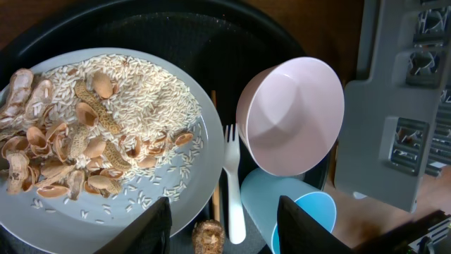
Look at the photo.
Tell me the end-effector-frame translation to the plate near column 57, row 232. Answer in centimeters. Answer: 14.4 cm to the left, 9.5 cm down, 6.4 cm forward.
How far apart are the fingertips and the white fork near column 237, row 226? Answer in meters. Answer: 0.205 m.
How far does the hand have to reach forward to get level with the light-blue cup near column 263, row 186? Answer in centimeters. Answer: 11.8 cm.
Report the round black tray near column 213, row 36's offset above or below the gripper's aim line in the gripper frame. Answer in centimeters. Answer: 5.4 cm up.
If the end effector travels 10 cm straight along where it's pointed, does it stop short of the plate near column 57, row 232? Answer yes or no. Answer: No.
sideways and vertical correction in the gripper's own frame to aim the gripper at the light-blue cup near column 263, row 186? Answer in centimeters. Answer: 4.1 cm to the right, 8.9 cm down.
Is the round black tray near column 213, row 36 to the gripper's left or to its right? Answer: Left.
